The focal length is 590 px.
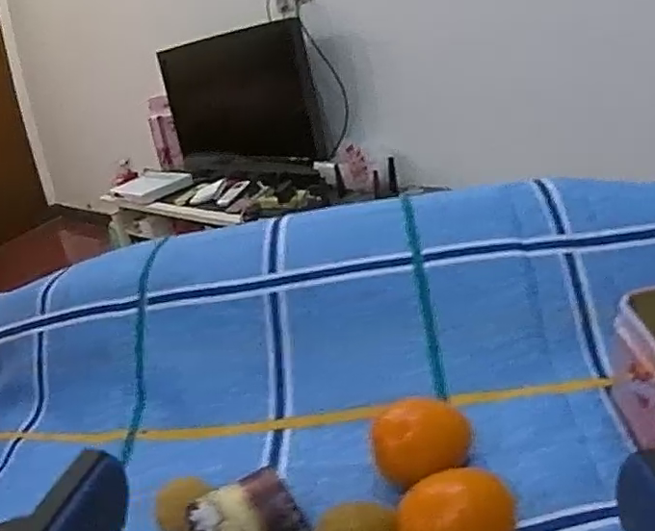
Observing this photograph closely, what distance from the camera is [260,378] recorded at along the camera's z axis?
29.4 cm

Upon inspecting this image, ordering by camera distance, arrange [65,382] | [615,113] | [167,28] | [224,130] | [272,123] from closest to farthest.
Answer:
[65,382]
[615,113]
[272,123]
[224,130]
[167,28]

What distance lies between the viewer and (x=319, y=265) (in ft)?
1.042

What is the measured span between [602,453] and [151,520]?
0.624ft

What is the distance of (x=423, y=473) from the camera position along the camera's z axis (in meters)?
0.210

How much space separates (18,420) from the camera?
1.022 feet

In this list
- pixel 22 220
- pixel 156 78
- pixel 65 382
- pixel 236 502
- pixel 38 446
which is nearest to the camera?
pixel 236 502

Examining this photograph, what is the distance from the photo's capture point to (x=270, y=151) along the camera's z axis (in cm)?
190.4

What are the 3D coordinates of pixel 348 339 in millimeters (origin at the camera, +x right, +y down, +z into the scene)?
(10, 37, 294)

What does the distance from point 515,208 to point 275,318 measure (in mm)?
144

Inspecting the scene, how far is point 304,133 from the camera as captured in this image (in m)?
1.751

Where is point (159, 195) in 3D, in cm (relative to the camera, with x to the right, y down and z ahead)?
(-63.6, -26.5, 215.4)

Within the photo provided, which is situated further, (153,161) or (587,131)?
(153,161)

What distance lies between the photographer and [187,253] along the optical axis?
0.346 metres

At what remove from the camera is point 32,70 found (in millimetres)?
3621

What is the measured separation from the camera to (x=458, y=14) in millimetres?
1376

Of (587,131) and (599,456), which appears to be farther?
(587,131)

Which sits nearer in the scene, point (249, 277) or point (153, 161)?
point (249, 277)

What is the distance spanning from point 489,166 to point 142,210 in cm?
131.9

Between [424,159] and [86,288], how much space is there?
1401 millimetres

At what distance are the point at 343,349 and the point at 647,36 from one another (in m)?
1.157

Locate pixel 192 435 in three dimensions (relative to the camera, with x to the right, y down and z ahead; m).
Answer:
(-0.067, 0.083, 0.276)

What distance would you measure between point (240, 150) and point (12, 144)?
286.8 cm
